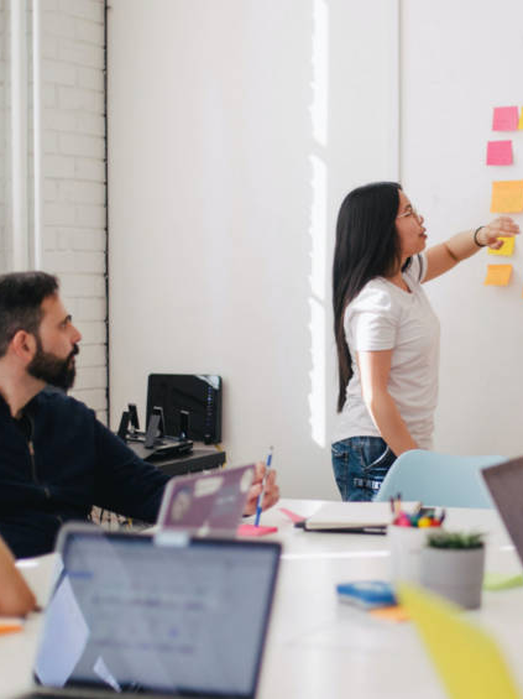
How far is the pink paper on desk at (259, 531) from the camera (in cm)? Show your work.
Endpoints: (237, 530), (276, 532)
Real size ≈ 8.4 cm
Size in pixels = √((276 - 237)² + (532 - 530)²) = 39 px
Focal length ≈ 1110 px
Depth = focal length × real size / size in pixels = 1110 × 8.4 / 39 = 239.1 cm
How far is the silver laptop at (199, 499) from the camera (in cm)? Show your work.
Endpoints: (161, 499), (247, 499)
Real size ≈ 14.7 cm
Size in pixels = 247 - 161 = 86 px
Depth = focal length × real size / size in pixels = 1110 × 14.7 / 86 = 189.7 cm
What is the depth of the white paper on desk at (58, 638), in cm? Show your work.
Endpoints: (68, 576), (45, 686)
Real size ≈ 14.8 cm
Size in pixels = √((68 - 45)² + (686 - 576)²) = 112 px
Depth = focal length × real size / size in pixels = 1110 × 14.8 / 112 = 146.7 cm
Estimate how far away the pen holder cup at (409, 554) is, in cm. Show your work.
Endpoints: (407, 527), (407, 583)
Real size ≈ 9.1 cm
Size in pixels = 583 - 527 = 56 px
Depth = focal length × real size / size in pixels = 1110 × 9.1 / 56 = 180.4 cm
